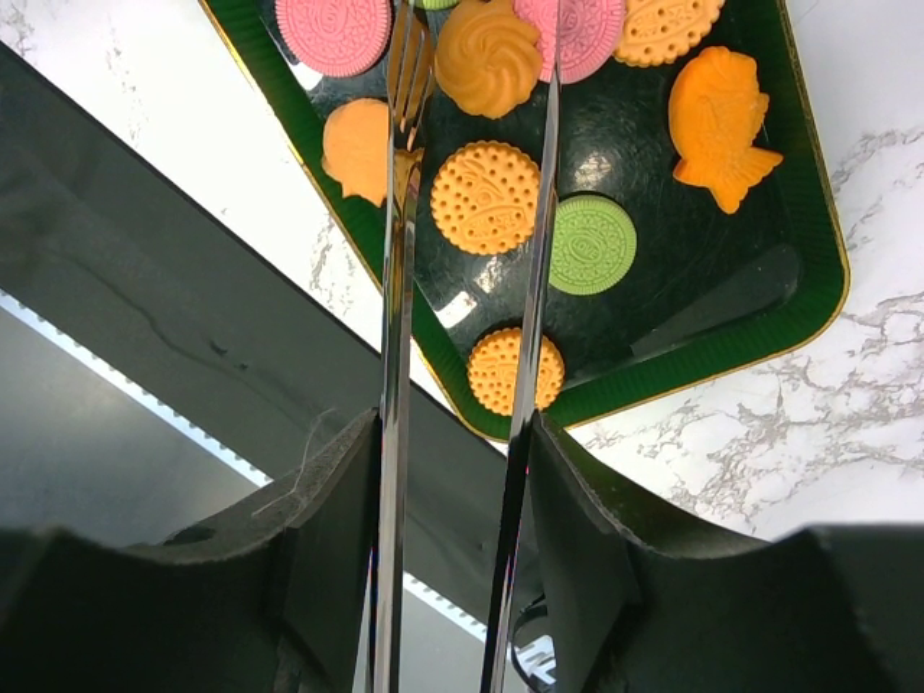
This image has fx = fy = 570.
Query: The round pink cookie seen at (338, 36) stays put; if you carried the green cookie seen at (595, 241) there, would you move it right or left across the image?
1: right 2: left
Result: 2
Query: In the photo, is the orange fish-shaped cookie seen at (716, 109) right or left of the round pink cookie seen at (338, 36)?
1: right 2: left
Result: 1
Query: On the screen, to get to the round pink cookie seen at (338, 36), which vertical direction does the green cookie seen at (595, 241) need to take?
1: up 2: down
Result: 1
